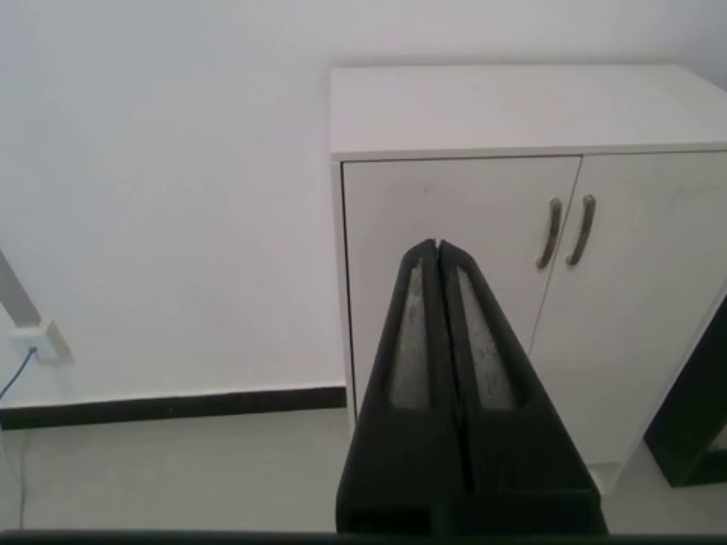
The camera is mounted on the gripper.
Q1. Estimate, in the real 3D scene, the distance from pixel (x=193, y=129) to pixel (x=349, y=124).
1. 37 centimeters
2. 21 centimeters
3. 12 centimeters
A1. 1. 37 centimeters

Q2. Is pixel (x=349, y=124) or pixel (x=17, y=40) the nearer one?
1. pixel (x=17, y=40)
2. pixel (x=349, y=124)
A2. 2. pixel (x=349, y=124)

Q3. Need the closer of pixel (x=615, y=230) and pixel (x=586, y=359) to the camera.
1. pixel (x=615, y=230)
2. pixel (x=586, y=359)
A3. 1. pixel (x=615, y=230)

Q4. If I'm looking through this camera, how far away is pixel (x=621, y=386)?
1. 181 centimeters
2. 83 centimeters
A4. 2. 83 centimeters

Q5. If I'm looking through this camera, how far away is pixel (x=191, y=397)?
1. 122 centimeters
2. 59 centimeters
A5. 1. 122 centimeters

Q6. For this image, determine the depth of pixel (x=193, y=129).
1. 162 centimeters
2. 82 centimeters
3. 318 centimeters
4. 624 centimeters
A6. 2. 82 centimeters

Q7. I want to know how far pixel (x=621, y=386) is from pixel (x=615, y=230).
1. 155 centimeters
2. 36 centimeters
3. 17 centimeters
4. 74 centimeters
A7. 2. 36 centimeters

